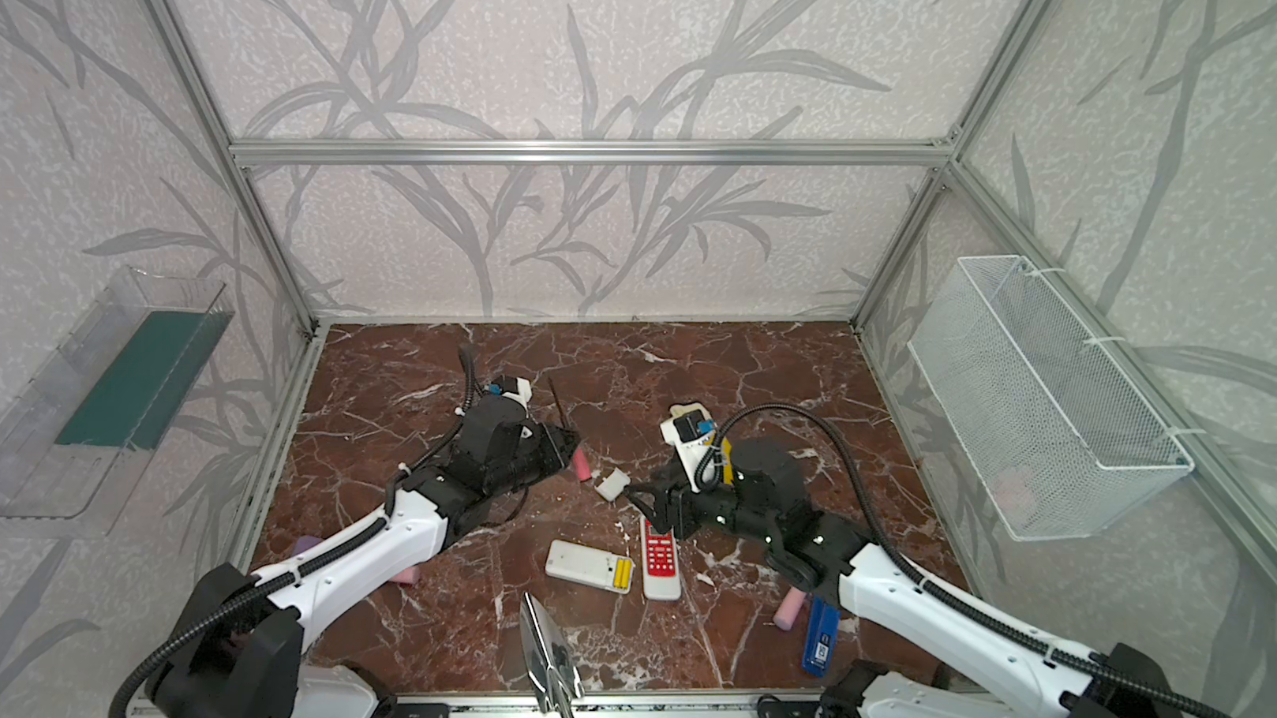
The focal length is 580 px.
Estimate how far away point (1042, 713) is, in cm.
43.3
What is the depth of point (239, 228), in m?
1.043
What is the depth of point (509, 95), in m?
0.925
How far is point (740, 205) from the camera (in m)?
1.083
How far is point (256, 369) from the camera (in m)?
1.108
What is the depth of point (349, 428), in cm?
107.9
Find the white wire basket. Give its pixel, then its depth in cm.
(1057, 435), 64.8 cm
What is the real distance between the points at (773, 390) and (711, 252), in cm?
29.9
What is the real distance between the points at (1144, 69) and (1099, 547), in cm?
57.9
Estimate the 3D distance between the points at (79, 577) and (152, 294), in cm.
37.3
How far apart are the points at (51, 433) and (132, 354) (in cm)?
13.5
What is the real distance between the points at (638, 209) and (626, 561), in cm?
63.1
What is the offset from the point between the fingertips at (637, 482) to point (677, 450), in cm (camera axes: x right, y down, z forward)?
3.8, -5.4, -8.4
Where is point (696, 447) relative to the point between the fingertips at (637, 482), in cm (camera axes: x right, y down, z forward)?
6.0, -5.9, -8.7
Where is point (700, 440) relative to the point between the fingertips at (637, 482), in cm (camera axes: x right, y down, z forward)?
6.3, -6.8, -9.5
